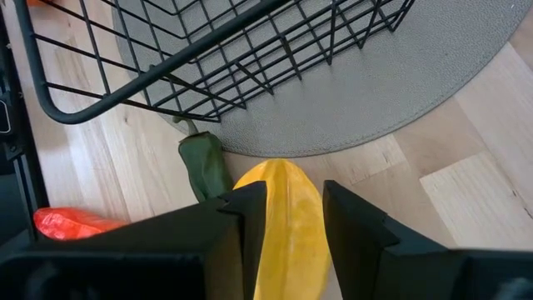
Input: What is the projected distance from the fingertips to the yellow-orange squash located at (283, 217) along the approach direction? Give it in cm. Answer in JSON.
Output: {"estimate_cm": 4.4}
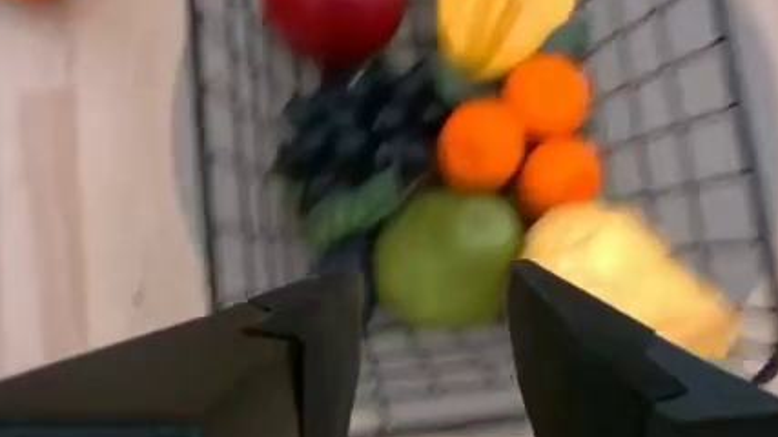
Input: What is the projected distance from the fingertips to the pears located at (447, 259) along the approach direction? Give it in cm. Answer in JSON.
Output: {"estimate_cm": 16.3}
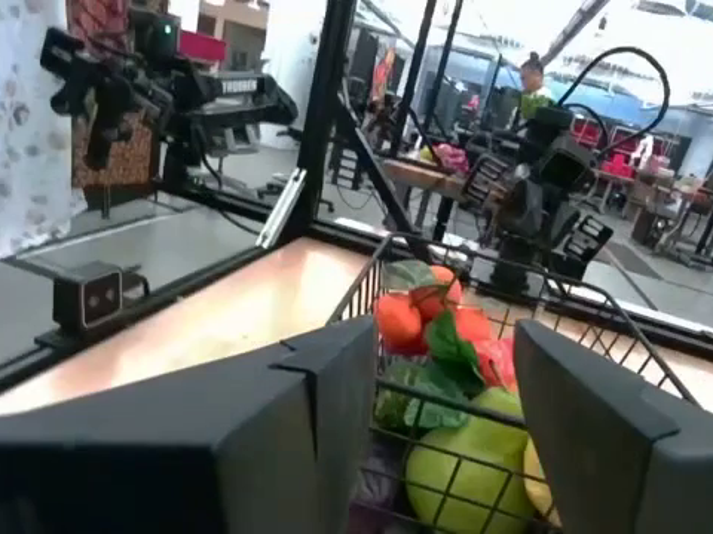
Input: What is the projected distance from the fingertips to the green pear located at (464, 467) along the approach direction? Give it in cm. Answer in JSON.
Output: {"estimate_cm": 11.9}
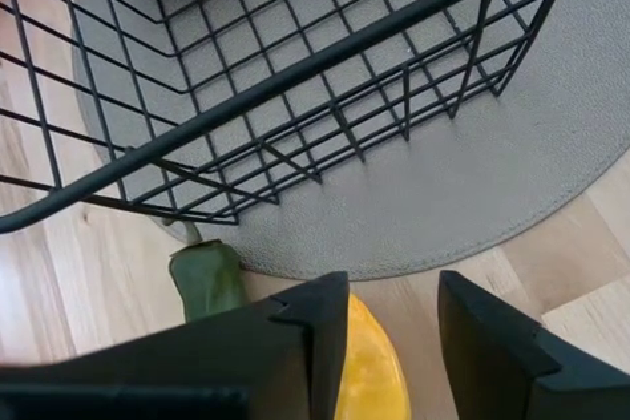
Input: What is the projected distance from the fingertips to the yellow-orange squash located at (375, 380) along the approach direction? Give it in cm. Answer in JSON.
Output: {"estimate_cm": 3.9}
